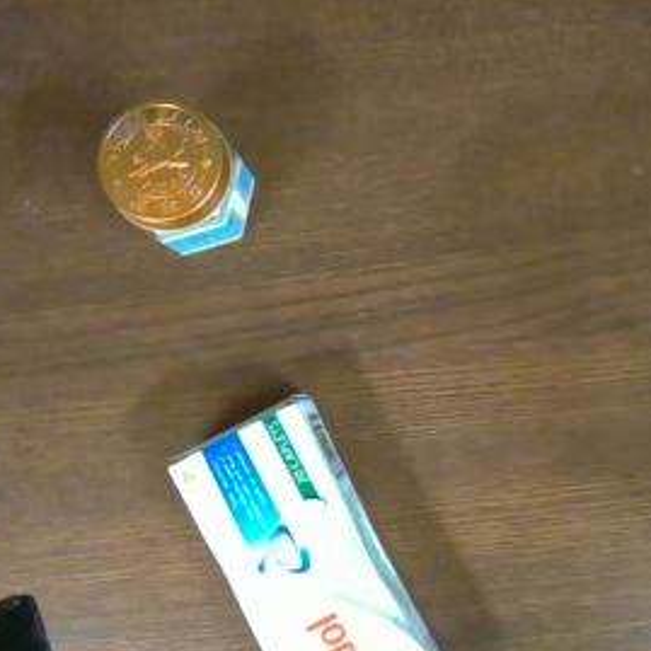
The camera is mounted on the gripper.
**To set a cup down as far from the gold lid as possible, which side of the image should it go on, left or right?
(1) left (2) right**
(2)

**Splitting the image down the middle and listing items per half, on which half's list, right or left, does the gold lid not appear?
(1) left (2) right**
(2)

